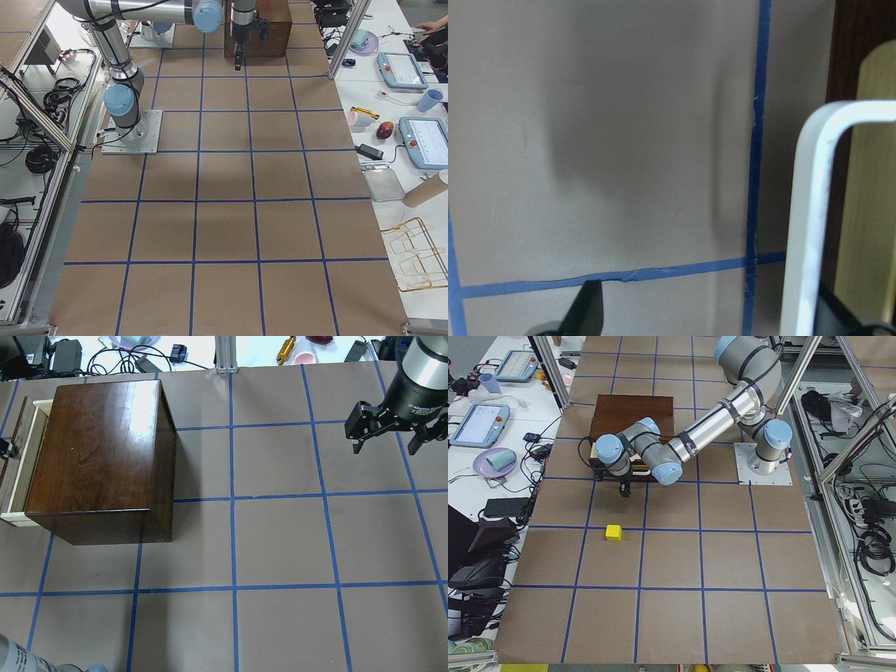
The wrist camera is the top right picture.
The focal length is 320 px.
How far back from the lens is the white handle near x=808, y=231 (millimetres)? Its depth is about 158 mm.
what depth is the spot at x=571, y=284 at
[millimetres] It's about 262 mm away.
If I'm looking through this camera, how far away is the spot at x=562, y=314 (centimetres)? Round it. I'd say 27 cm.
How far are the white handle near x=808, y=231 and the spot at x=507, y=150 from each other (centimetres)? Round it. 20 cm or so.
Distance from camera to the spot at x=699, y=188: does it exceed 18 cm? yep
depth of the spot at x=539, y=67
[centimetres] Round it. It's roughly 23 cm from the lens.
